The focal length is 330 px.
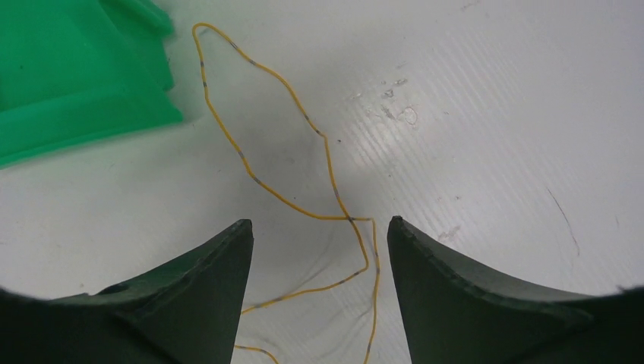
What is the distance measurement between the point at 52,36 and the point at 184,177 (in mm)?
109

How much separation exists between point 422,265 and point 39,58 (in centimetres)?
23.6

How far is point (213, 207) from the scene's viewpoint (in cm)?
20.4

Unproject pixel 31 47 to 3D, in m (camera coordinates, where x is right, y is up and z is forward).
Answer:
(-0.169, 0.080, 0.188)

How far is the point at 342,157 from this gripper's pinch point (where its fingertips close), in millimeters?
63

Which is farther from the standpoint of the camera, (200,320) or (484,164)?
(484,164)

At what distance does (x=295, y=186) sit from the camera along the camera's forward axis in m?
0.20

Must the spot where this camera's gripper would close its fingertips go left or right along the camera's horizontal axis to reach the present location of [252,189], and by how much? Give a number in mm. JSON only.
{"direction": "left", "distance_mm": 42}

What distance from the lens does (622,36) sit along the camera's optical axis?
19.1 cm

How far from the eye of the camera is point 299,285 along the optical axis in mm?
210

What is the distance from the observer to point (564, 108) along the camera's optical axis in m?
0.20

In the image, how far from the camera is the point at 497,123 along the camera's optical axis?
197 millimetres

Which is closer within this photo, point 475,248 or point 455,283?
point 455,283

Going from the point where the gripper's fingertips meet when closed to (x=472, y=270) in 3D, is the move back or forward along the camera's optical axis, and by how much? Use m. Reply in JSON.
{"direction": "back", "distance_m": 0.064}

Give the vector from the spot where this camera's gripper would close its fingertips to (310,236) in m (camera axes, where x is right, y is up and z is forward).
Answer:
(-0.006, -0.014, 0.057)

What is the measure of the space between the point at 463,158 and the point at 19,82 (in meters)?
0.27

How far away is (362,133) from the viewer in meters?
0.20

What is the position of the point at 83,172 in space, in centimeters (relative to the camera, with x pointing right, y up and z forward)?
(-14.8, 0.8, 20.1)

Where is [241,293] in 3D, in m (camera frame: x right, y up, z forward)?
(-0.031, -0.041, 0.124)

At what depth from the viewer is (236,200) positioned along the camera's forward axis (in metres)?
0.20

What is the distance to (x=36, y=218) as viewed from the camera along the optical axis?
0.20 meters

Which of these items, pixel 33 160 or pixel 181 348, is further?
pixel 33 160

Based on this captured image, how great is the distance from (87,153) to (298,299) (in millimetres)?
159

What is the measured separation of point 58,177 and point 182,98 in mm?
93

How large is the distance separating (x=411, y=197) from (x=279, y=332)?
0.401 ft
